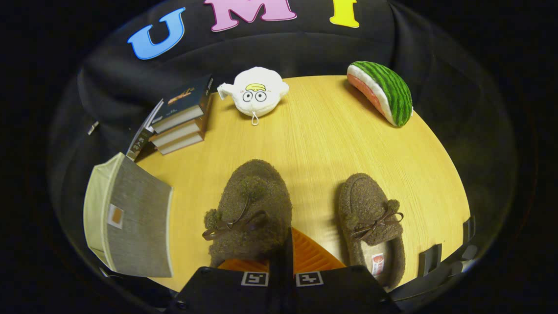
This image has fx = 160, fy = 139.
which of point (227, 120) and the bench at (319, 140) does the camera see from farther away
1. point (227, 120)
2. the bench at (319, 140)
1. point (227, 120)
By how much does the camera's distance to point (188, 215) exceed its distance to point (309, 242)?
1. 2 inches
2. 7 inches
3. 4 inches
2. 7 inches
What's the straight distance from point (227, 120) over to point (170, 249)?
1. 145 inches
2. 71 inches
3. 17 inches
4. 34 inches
3. 17 inches
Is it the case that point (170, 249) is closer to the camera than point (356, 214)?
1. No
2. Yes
1. No
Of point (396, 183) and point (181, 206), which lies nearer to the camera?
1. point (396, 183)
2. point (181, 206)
1. point (396, 183)
